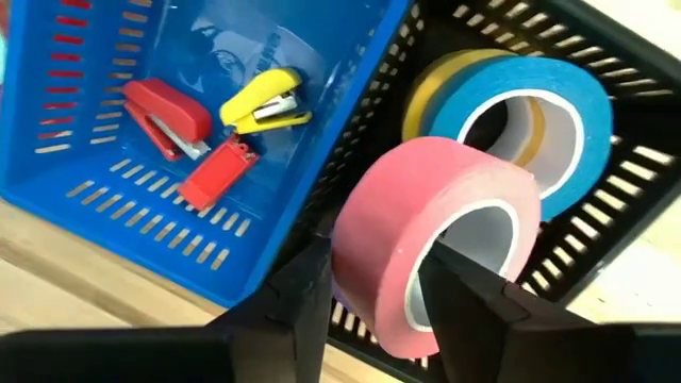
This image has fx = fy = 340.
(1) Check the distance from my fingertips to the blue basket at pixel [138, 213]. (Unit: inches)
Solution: 4.8 inches
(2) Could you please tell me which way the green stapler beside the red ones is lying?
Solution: That stapler is yellow, not green.
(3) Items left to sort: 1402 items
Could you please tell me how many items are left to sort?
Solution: There are 1402 items left to sort.
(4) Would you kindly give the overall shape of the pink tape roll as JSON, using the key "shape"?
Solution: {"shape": "ring"}
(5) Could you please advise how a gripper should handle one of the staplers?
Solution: Grip it gently across the sides of its body, without squeezing the top and base together.
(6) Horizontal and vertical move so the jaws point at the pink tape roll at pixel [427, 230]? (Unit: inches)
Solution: Right by 0.3 inches, then up by 0.7 inches
